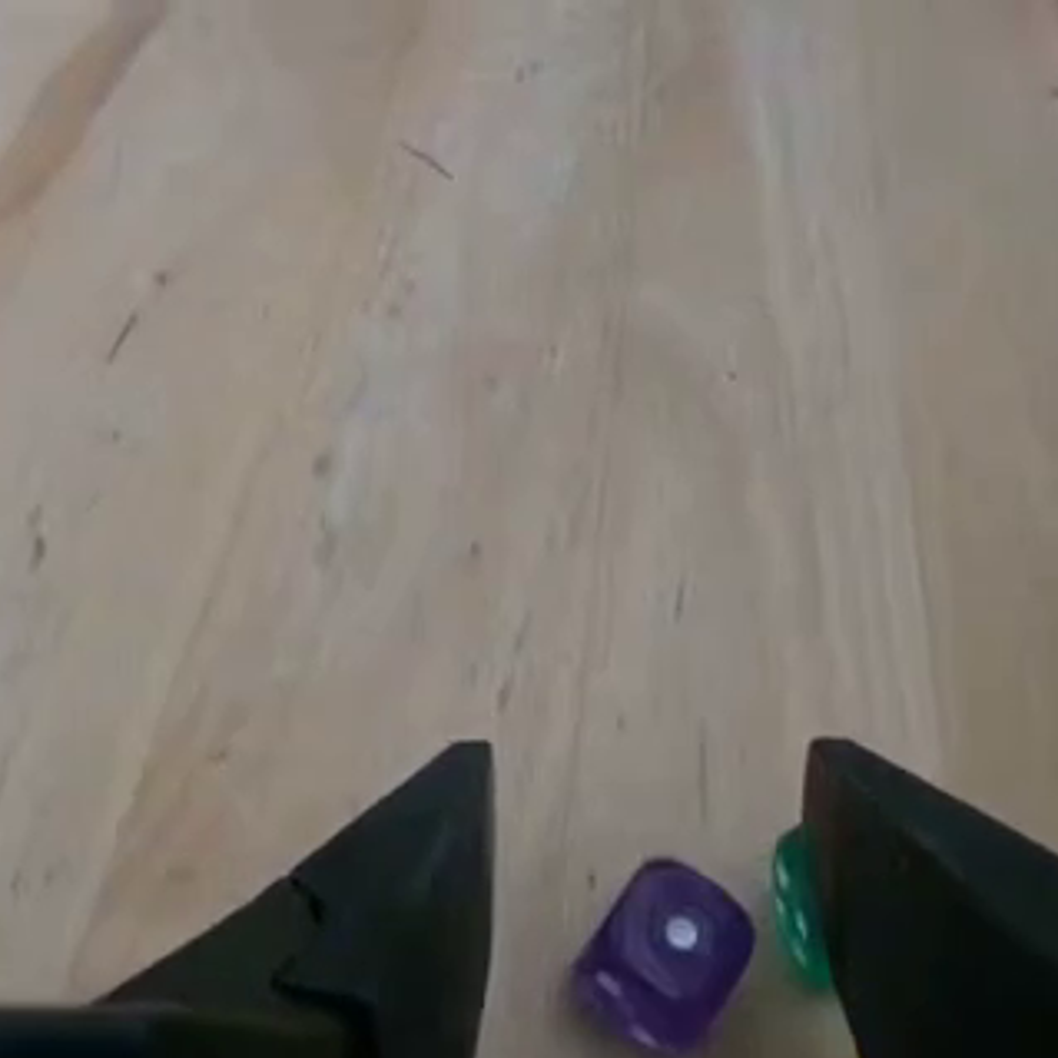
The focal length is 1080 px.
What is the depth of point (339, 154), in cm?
17.8
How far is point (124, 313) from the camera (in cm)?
15.1
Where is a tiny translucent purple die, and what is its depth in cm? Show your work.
Location: (664, 956)
Edge pixels: (620, 1032), (712, 882)
Size in the image = √((712 − 620)² + (1032 − 882)²) = 176 px
Real size ≈ 1.7 cm
Distance from the camera = focal length × real size ÷ size in the image = 1080 × 1.7 ÷ 176 = 10.4 cm
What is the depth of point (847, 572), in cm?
14.5
